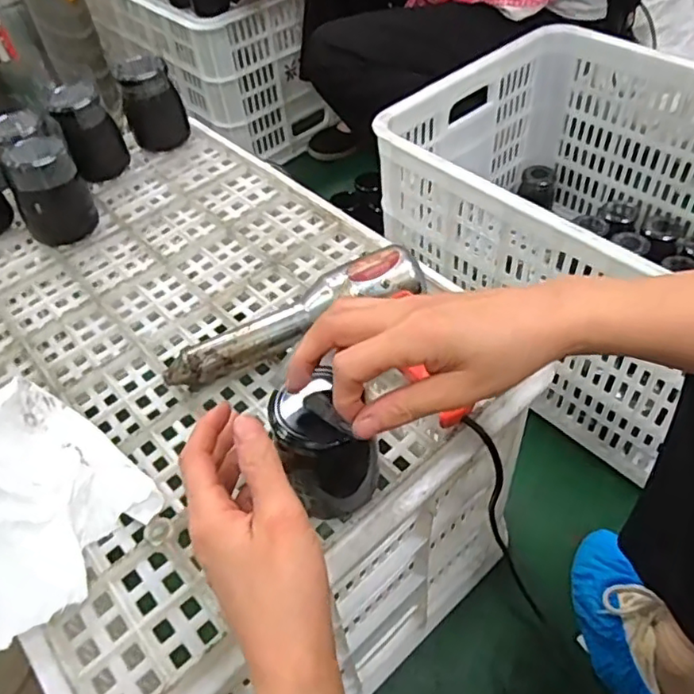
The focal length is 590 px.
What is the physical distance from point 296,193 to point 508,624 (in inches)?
21.19

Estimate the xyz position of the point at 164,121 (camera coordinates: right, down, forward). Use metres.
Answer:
(-0.217, -0.268, 0.708)

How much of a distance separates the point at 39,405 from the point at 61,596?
0.514 feet

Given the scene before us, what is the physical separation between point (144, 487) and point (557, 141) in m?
0.945

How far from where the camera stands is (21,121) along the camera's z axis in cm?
61.3

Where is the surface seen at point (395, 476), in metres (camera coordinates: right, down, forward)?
(0.034, 0.090, 0.414)

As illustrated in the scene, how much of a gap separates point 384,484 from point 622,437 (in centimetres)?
46.9

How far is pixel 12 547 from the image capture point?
389 millimetres

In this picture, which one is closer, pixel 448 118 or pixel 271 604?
pixel 271 604

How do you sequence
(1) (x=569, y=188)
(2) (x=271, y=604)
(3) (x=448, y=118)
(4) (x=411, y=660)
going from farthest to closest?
(1) (x=569, y=188) > (3) (x=448, y=118) > (4) (x=411, y=660) > (2) (x=271, y=604)

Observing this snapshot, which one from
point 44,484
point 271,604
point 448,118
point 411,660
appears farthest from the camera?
point 448,118

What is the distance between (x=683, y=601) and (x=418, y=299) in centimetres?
38.2

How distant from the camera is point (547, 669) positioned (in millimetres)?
649

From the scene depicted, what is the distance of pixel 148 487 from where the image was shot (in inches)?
16.04

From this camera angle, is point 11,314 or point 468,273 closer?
point 11,314

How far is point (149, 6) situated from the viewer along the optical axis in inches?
46.18

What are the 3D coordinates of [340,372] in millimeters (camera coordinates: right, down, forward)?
(-3, 12, 293)

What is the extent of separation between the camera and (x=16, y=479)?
1.396 ft

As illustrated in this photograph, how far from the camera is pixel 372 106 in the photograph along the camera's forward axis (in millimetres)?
1113

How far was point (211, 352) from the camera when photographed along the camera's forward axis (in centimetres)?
45.3

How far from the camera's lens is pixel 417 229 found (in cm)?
86.0

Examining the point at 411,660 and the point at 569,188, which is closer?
the point at 411,660

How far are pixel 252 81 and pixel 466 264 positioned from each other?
0.674m
